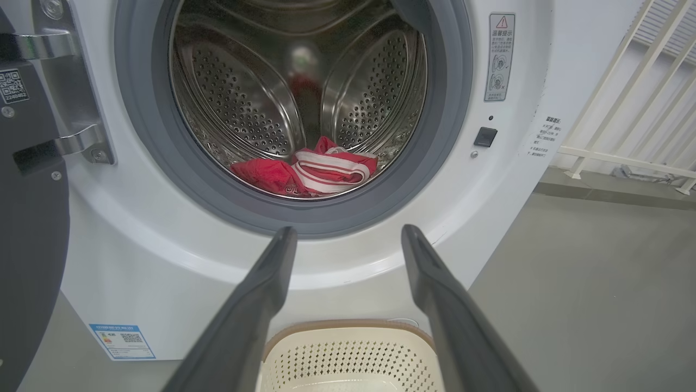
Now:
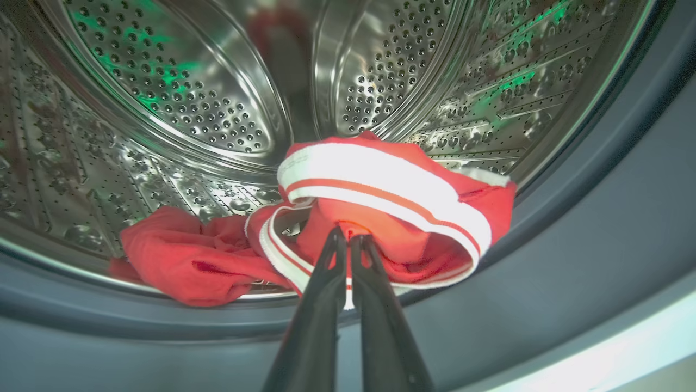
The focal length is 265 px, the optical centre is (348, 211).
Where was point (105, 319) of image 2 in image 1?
[245, 186]
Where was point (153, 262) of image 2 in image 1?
[266, 166]
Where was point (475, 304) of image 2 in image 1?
[389, 183]
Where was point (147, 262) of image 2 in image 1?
[263, 166]
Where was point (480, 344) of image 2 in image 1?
[388, 193]
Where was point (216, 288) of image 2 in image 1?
[289, 179]
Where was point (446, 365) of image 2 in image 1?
[376, 203]
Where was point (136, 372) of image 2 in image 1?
[259, 200]
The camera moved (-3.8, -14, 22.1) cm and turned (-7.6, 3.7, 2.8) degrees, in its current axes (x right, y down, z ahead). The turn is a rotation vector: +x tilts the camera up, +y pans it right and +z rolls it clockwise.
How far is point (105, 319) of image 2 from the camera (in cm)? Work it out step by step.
In image 1: (245, 186)
Lens distortion: too large to triangulate
Depth by eye ≈ 14.4 cm
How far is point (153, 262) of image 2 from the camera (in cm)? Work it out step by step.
In image 1: (266, 166)
Lens distortion: small
Corrected for the turn = (266, 166) rotated by (7.6, -3.7, -2.8) degrees = (241, 132)
Disparity in y = 132 − 262 = -130 px
Pixels from centre = 132 − 211 = -79 px
Depth = (focal length × move down − pixels from centre × move ahead) / disparity = (265 × (-14) − (-79) × 22.1) / (-130) = (-3710 − (-1745.9)) / (-130) = -1964.1 / (-130) = 15.1 cm
